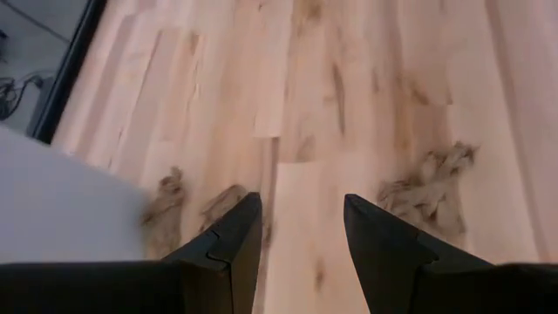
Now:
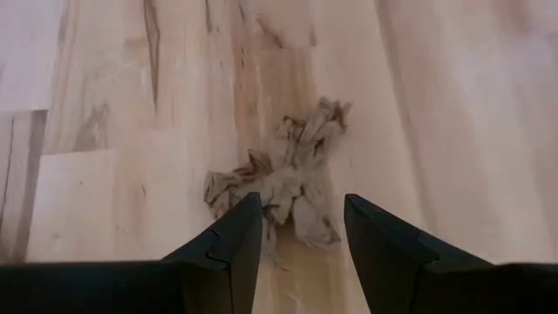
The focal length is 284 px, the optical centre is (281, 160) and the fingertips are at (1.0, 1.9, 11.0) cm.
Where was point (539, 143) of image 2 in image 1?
out of view
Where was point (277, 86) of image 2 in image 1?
[423, 130]
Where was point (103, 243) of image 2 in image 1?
[313, 220]
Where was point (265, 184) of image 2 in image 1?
[418, 192]
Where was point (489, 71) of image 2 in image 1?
out of view
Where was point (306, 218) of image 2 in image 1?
[445, 214]
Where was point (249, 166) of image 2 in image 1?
[406, 180]
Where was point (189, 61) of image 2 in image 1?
[363, 111]
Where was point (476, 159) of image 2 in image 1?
out of view
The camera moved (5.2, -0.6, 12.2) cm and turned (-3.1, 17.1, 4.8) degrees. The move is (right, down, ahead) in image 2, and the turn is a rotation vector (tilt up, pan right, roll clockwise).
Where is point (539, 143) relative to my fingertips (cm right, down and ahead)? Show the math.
Same point in image 1: out of view, so can't triangulate
Depth by eye ≈ 16.9 cm
Right of the camera ≈ 15.6 cm
Down from the camera ≈ -1.0 cm
From the fingertips = (right, down, depth) − fingertips = (15.6, -1.0, 16.9) − (1.0, 1.9, 11.0) = (14.6, -2.9, 5.9) cm
Between the fingers? no
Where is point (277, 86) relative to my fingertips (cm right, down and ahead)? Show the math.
Same point in image 1: (423, 130)
Lens distortion: small
With the camera's turn undone = (423, 130) rotated by (3.1, -17.1, -4.8) degrees = (326, 110)
Shift in x = 326 − 277 = 49 px
Pixels from centre = 326 − 281 = 45 px
Depth = (focal length × move right − pixels from centre × move ahead) ÷ shift = (284 × 5.2 − 45 × 12.2) ÷ 49 = (1476.8 − 549) ÷ 49 = 927.8 ÷ 49 = 18.9 cm
Right of the camera = (x − centre x) × depth ÷ focal length = (277 − 281) × 18.9 ÷ 284 = -0.3 cm
Down from the camera = (y − centre y) × depth ÷ focal length = (86 − 160) × 18.9 ÷ 284 = -4.9 cm
From the fingertips = (right, down, depth) − fingertips = (-0.3, -4.9, 18.9) − (1.0, 1.9, 11.0) = (-1.3, -6.8, 7.9) cm
Between the fingers? no
